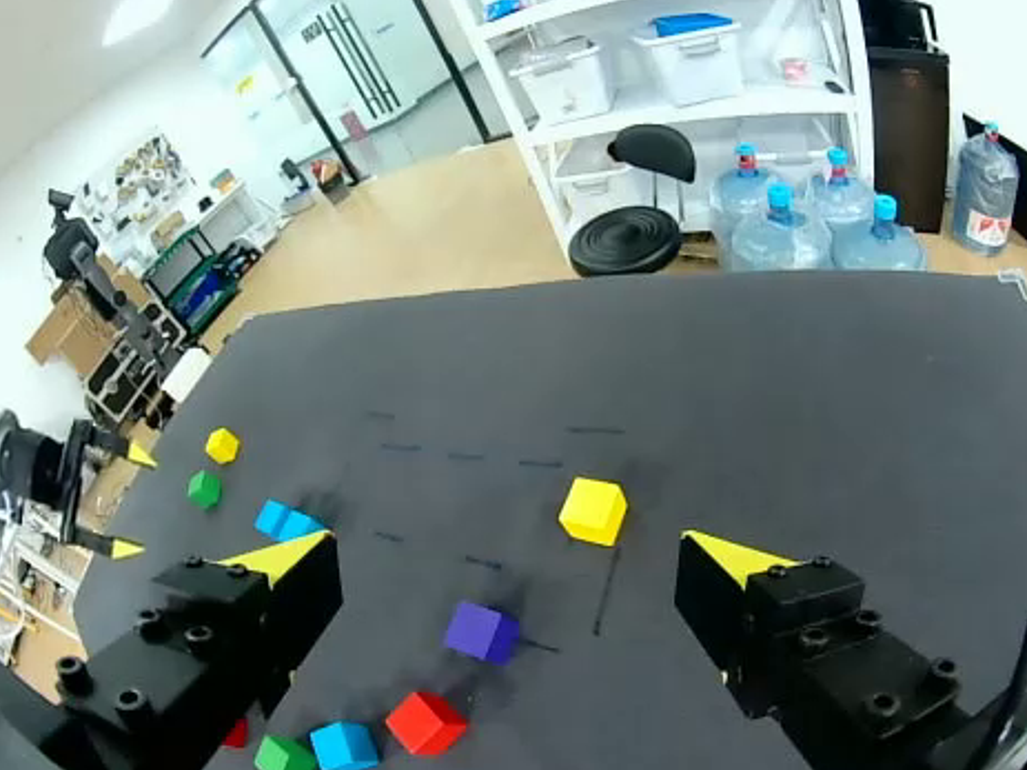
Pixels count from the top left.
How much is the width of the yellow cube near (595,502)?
Around 1.4 in
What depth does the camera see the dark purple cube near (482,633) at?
Around 9.5 in
